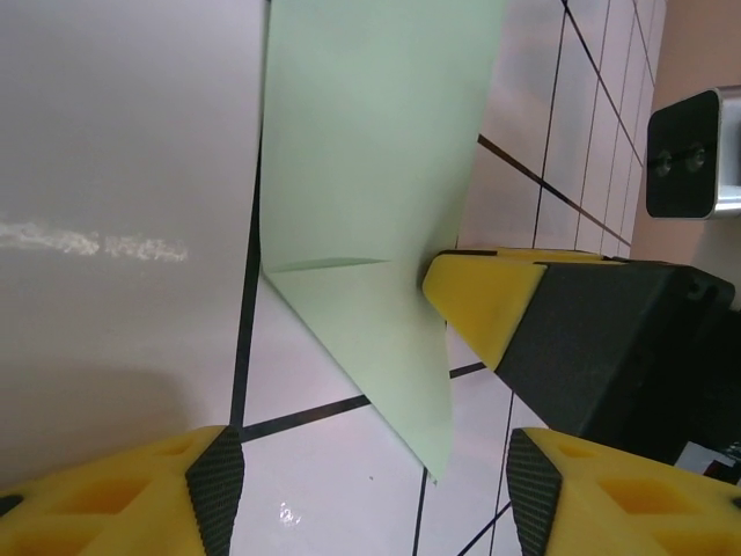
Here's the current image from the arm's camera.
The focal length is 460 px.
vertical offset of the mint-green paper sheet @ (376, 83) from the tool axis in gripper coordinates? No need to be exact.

Shift 0.06 m up.

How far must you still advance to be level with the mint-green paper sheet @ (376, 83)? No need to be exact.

I'd say 0.07 m.

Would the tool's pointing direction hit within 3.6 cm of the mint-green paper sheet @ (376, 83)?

Nope

